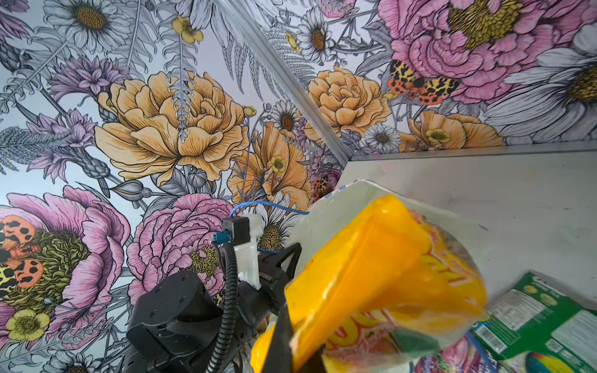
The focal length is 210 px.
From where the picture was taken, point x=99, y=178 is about 468 mm away.
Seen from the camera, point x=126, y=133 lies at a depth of 487 mm.
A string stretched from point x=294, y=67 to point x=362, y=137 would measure 329 mm.
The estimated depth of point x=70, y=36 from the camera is 420 mm.
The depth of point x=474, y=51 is 408 mm.
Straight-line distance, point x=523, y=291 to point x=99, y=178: 855 mm.
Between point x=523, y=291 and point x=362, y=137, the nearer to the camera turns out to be point x=523, y=291.
